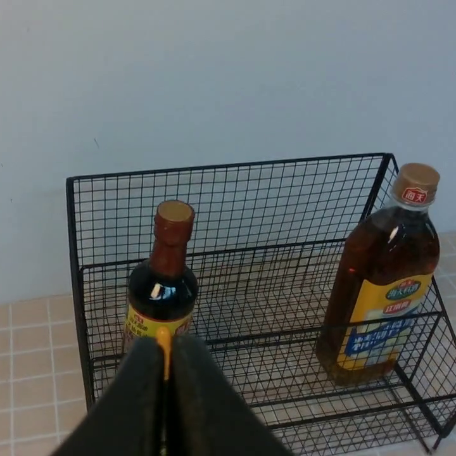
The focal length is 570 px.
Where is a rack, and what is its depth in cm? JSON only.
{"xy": [282, 208], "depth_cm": 76.2}
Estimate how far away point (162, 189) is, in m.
0.689
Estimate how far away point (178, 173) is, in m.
0.677
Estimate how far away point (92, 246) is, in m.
0.718
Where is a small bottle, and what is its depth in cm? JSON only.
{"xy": [389, 261], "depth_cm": 52.1}
